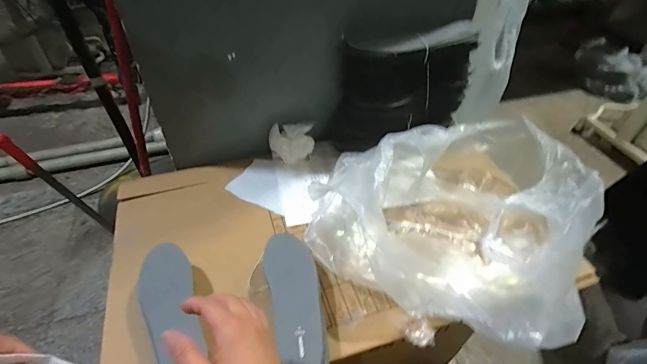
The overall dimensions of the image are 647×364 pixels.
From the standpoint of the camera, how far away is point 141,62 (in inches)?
23.28

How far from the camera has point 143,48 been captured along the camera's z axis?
568mm

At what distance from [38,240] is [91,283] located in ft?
1.058

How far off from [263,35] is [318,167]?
278 millimetres

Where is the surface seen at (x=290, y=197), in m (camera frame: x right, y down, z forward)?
(-0.063, 0.029, 0.685)

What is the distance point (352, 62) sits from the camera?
0.649 metres

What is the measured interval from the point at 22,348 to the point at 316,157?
1.863 ft

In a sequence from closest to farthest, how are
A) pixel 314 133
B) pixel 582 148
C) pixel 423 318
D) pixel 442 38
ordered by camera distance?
pixel 423 318 < pixel 442 38 < pixel 314 133 < pixel 582 148

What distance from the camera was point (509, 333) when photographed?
0.449m

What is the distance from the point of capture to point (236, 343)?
0.287 m

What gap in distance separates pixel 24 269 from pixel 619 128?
2.453 m

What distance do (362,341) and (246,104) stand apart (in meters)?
0.556

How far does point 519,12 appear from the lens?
2.637 feet

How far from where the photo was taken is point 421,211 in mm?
666

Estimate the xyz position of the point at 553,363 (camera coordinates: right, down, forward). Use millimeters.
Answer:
(667, 525, 1082)

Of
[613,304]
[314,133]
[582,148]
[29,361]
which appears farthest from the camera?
[582,148]

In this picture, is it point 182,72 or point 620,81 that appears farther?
point 620,81

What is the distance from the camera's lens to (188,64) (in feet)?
2.150

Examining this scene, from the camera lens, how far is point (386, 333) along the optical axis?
1.677 feet

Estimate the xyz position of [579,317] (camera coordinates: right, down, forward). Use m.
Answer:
(0.350, 0.185, 0.508)

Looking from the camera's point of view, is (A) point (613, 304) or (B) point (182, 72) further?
(A) point (613, 304)

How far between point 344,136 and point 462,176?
25.1 cm

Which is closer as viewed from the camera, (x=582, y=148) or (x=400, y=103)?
(x=400, y=103)
